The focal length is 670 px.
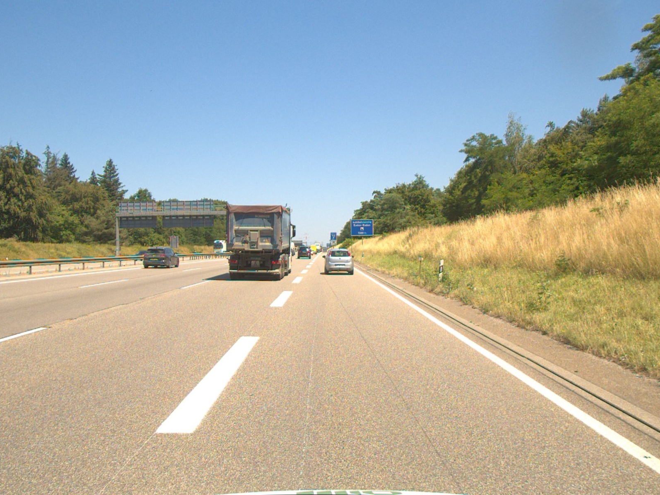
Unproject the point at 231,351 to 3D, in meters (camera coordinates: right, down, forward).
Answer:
(-1.45, 1.46, 9.74)

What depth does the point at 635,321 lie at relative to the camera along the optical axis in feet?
34.7

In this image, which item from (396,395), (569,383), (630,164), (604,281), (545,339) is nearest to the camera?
(396,395)

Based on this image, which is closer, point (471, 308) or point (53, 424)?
point (53, 424)

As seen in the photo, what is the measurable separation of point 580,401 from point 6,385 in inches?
239

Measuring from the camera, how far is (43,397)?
6.76 metres

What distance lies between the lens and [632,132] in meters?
36.3

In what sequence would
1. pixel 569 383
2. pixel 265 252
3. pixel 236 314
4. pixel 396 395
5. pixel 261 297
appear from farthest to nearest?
pixel 265 252, pixel 261 297, pixel 236 314, pixel 569 383, pixel 396 395

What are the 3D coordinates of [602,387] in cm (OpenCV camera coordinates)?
(304, 149, 751)

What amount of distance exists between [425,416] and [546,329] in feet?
21.5

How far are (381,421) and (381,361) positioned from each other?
312cm

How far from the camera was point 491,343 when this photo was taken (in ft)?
35.8

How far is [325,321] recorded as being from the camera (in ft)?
45.8

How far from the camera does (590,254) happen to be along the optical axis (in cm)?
1581

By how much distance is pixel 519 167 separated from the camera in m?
77.3

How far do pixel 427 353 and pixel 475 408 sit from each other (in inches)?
131

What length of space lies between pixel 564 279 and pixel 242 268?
677 inches

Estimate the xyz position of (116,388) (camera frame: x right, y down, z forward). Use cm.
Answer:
(-231, 145, 715)

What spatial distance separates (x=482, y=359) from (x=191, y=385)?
4064 millimetres

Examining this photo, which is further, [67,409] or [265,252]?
[265,252]

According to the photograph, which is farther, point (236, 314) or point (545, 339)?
point (236, 314)

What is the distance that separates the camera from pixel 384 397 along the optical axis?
6894mm

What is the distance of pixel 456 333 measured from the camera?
12.2 meters
